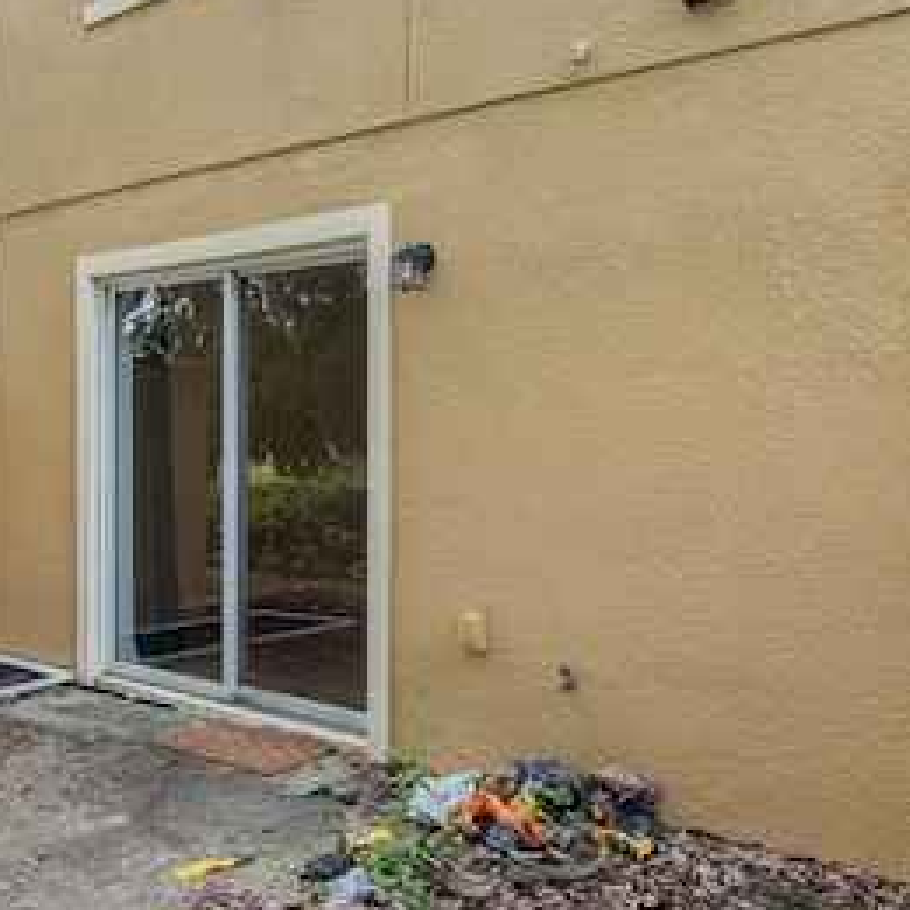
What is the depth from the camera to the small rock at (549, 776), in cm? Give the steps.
Edge pixels: (514, 769), (584, 785)
True size parallel to the image plane ≈ 29.2 cm
Size in the image = √((584 - 514)² + (785 - 769)²) = 72 px
Focal length ≈ 1040 px
Depth = focal length × true size / size in the image = 1040 × 29.2 / 72 = 421.8 cm
